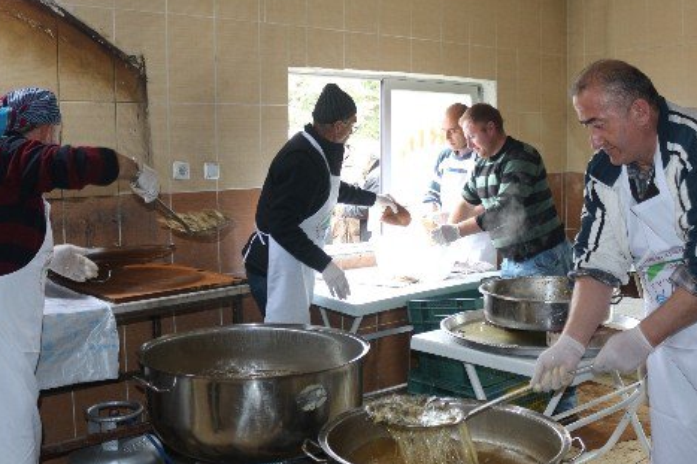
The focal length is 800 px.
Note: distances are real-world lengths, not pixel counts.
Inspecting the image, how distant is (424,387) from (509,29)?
127 inches

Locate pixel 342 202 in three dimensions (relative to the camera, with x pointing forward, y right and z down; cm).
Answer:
(439, -3, -16)

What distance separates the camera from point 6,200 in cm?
247

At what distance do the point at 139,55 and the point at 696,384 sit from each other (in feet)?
10.00

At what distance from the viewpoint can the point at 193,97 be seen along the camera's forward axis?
4.25 meters

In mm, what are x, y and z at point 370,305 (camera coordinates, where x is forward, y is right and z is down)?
(4092, 116, 375)

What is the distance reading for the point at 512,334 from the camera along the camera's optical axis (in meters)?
2.91

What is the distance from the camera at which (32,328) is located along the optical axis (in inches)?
104

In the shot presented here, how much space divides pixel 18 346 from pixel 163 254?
3.66ft

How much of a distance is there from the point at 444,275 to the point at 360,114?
124cm

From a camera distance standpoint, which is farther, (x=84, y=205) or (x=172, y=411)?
(x=84, y=205)

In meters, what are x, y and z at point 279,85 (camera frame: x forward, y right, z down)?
(4.58, -0.39, -0.84)

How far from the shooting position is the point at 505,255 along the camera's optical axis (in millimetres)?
4246

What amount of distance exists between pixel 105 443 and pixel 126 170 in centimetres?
135

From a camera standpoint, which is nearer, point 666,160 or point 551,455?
point 551,455

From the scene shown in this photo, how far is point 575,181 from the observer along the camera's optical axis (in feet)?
21.1

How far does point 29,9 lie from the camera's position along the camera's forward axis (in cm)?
370

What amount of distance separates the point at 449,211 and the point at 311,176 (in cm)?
171

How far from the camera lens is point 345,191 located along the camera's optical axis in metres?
4.34

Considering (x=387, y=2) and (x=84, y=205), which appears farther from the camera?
(x=387, y=2)

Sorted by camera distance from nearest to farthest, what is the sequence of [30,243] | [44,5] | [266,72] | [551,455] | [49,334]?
[551,455] < [30,243] < [49,334] < [44,5] < [266,72]

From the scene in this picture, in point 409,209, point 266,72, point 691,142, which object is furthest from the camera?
point 409,209

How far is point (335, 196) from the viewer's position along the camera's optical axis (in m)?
4.02
